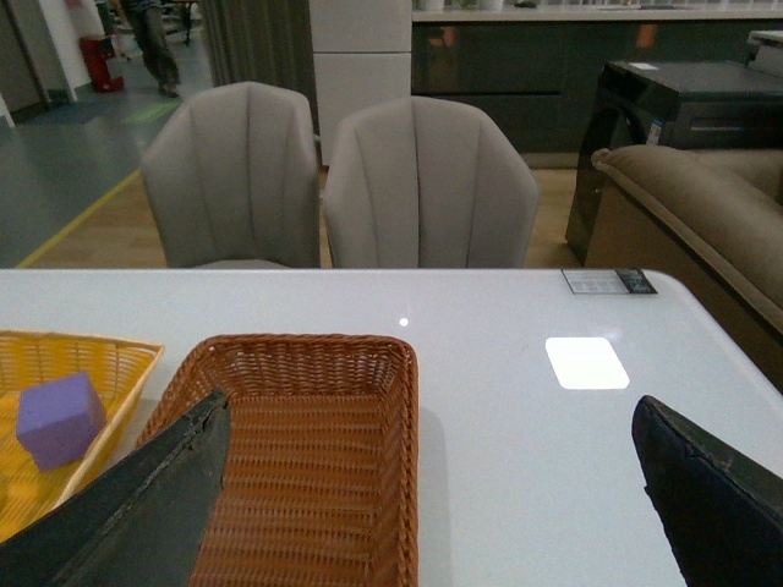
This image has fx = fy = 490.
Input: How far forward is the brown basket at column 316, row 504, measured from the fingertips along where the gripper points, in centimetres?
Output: About 21.2 cm, forward only.
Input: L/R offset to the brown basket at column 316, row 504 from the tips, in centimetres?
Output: 7.7 cm to the left, roughly.
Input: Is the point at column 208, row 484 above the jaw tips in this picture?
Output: No.
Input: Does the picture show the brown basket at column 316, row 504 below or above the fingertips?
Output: In the picture, the brown basket at column 316, row 504 is below the fingertips.
